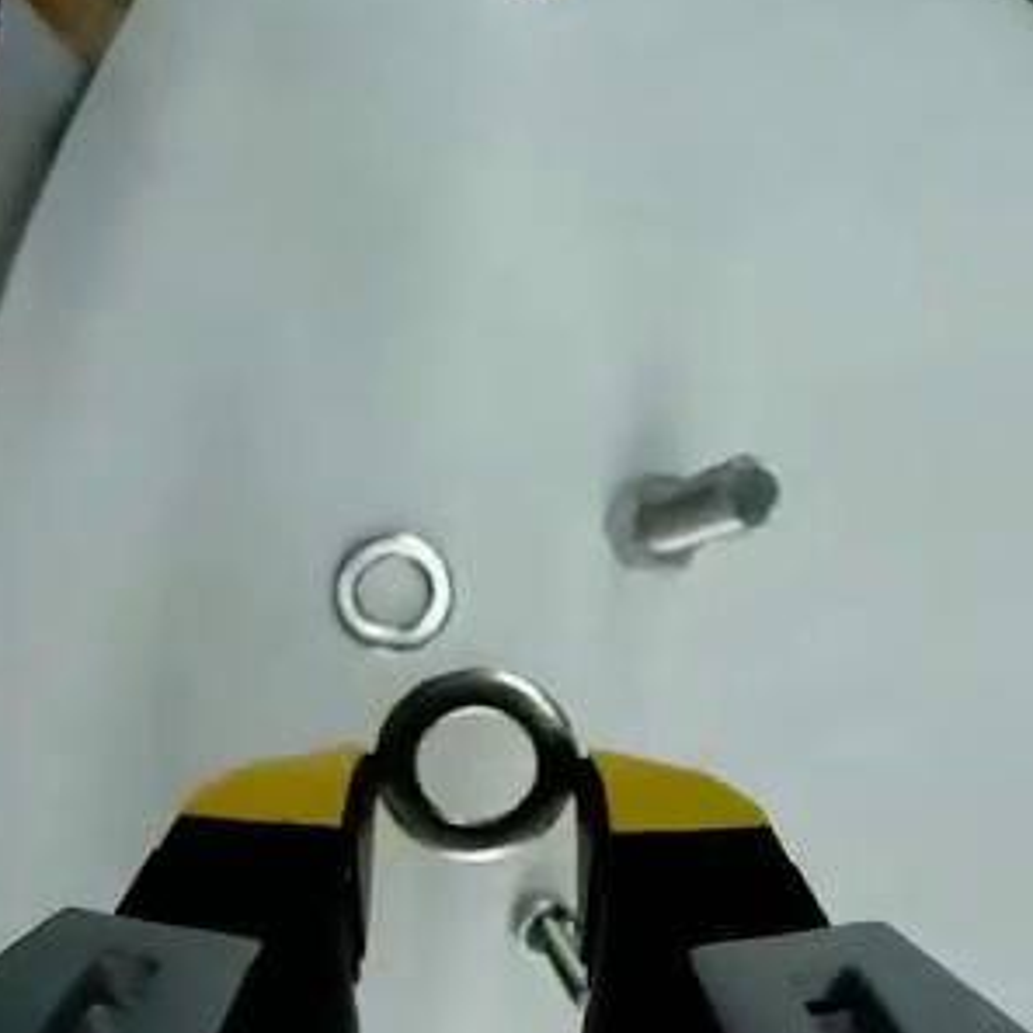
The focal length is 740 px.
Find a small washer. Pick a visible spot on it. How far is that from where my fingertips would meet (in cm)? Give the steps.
Where the fingertips would meet: at (469, 775), depth ~ 12.5 cm
Small washer: at (401, 544), depth ~ 22.0 cm
Ahead = object depth - fingertip depth = 22.0 - 12.5 = 9.5 cm
Right of the fingertips ~ -1.8 cm
Down from the fingertips ~ -3.0 cm
Total distance = sqrt(ahead**2 + right**2 + down**2) = sqrt(9.5**2 + (-1.8)**2 + (-3.0)**2) = 10.1 cm
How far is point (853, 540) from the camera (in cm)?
23.9
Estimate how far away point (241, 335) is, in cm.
23.1
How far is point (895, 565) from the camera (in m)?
0.239
